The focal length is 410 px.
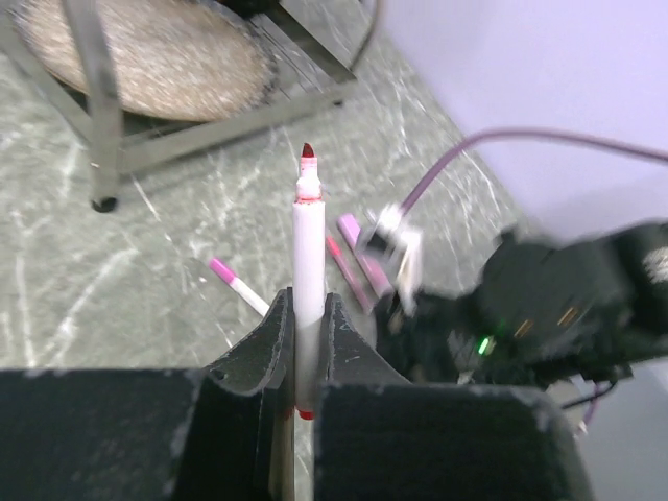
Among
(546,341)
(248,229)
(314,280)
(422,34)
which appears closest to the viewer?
(314,280)

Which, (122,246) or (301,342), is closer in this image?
(301,342)

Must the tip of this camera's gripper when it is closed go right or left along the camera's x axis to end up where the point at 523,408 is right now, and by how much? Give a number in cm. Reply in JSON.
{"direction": "right", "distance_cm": 2.1}

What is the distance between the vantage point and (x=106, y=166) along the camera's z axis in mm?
350

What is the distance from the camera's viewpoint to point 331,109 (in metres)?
0.634

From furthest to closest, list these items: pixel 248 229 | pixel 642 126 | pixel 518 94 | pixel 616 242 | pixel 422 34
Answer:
pixel 422 34, pixel 518 94, pixel 642 126, pixel 248 229, pixel 616 242

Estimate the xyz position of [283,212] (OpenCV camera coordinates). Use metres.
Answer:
(-0.060, -0.049, 0.496)

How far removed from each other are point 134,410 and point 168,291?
0.385m

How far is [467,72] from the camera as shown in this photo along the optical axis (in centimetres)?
78.5

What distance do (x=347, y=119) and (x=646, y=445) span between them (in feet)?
2.183

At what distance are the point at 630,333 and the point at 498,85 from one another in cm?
63.3

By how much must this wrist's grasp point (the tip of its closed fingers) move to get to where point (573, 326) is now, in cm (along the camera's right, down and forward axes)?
(12.9, 2.0, 5.8)

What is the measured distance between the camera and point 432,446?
0.099 feet

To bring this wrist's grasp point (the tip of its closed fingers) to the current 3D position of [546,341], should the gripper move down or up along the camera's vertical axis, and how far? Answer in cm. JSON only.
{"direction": "down", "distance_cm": 2.8}

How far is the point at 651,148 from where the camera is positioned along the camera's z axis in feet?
2.049

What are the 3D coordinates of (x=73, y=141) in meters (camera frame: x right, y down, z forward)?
(-0.266, -0.115, 0.415)

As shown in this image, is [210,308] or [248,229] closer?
[210,308]

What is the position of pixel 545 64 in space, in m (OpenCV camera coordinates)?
(0.361, -0.321, 0.686)

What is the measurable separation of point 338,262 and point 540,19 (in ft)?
1.804

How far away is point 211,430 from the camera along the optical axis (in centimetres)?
4.0

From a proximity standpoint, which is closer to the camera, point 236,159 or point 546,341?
point 546,341

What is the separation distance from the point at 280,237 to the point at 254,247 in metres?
0.036

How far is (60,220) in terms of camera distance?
373 millimetres

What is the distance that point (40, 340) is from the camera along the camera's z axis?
32.4 centimetres

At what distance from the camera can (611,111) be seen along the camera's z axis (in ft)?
2.114

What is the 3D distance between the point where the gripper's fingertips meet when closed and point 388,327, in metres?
0.170

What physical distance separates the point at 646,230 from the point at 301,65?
0.523 m
